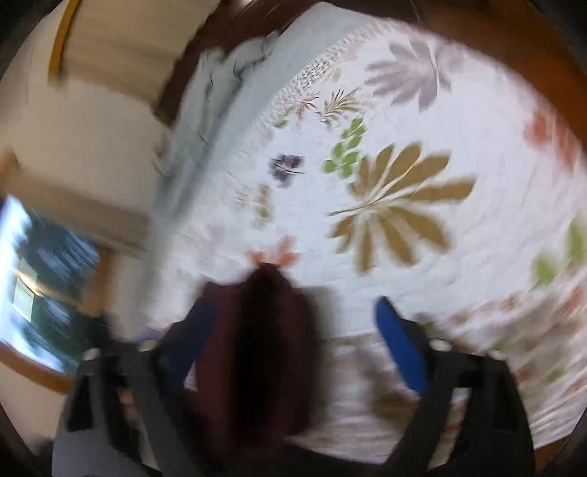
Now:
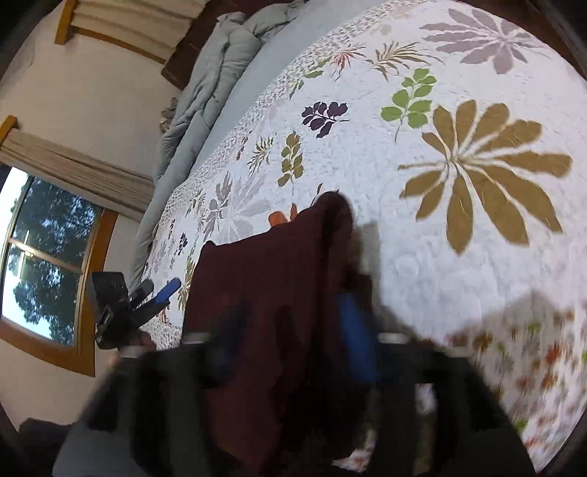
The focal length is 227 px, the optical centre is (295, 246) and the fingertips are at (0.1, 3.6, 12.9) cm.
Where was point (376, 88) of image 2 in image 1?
[322, 140]
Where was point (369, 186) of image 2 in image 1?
[310, 229]
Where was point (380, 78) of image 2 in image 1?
[325, 131]
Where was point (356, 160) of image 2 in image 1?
[303, 208]
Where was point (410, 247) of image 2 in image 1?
[332, 274]
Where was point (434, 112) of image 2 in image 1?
[361, 161]
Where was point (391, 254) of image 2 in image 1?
[319, 280]
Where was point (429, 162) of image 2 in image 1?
[347, 209]
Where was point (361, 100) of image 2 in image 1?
[311, 153]
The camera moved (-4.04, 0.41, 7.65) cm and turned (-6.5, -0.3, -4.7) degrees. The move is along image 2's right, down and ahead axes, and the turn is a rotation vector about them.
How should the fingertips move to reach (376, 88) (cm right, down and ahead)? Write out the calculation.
Match in image 1: (322, 140)
Lens distortion: too large to triangulate
Depth by eye ≈ 19.7 cm
Right of the camera ≈ 9.1 cm
Down from the camera ≈ -17.7 cm
Offset = (right, down, depth) - fingertips = (9.1, -17.7, 19.7) - (0.1, 3.6, 12.9) = (9.0, -21.3, 6.8) cm
If I closed now, would that point be between the fingertips? no
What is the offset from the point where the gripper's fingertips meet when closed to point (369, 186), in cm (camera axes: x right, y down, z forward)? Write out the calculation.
Match in image 1: (310, 229)
Lens distortion: too large to triangulate
Depth by eye ≈ 17.9 cm
Right of the camera ≈ 6.3 cm
Down from the camera ≈ -5.0 cm
Offset = (right, down, depth) - fingertips = (6.3, -5.0, 17.9) - (0.1, 3.6, 12.9) = (6.2, -8.6, 5.0) cm
If I closed now, would that point be between the fingertips? no
